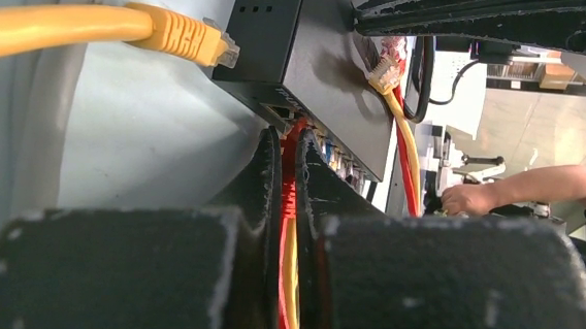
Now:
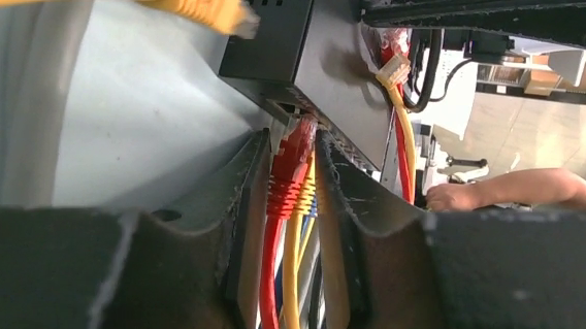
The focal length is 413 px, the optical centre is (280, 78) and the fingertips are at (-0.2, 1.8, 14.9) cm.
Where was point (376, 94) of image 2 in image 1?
[371, 100]
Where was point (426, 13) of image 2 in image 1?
[415, 22]
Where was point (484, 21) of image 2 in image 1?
[470, 27]
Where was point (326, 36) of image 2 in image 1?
[317, 44]
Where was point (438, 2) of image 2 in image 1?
[425, 10]
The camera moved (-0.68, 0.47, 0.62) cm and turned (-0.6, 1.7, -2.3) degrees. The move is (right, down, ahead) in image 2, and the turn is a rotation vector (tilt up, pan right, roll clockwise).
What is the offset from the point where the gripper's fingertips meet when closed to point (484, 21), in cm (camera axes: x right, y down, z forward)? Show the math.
Match in image 1: (470, 27)
Lens distortion: small
Corrected for the turn = (470, 27) rotated by (0.6, -1.7, 2.3) degrees = (458, 31)
Disparity in x = 458 - 484 = -26 px
Pixels from centre = 458 - 280 = 178 px
Depth = (focal length * move right - pixels from centre * move ahead) / disparity = (413 * (-0.68) - 178 * 0.62) / (-26) = (-280.84 - 110.36) / (-26) = -391.2 / (-26) = 15.0 cm
Right of the camera = (x - centre x) * depth / focal length = (484 - 280) * 15.0 / 413 = 7.4 cm
Down from the camera = (y - centre y) * depth / focal length = (21 - 78) * 15.0 / 413 = -2.1 cm
From the fingertips = (right, down, depth) - fingertips = (7.4, -2.1, 15.0) - (-0.2, 1.8, 14.9) = (7.6, -3.9, 0.1) cm
Between the fingers? no
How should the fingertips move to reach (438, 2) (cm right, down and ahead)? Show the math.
Match in image 1: (425, 10)
Lens distortion: small
Corrected for the turn = (425, 10) rotated by (0.6, -1.7, 2.3) degrees = (414, 12)
Disparity in x = 414 - 438 = -24 px
Pixels from centre = 414 - 280 = 134 px
Depth = (focal length * move right - pixels from centre * move ahead) / disparity = (413 * (-0.68) - 134 * 0.62) / (-24) = (-280.84 - 83.08) / (-24) = -363.92 / (-24) = 15.2 cm
Right of the camera = (x - centre x) * depth / focal length = (438 - 280) * 15.2 / 413 = 5.8 cm
Down from the camera = (y - centre y) * depth / focal length = (2 - 78) * 15.2 / 413 = -2.8 cm
From the fingertips = (right, down, depth) - fingertips = (5.8, -2.8, 15.2) - (-0.2, 1.8, 14.9) = (6.0, -4.6, 0.3) cm
Between the fingers? no
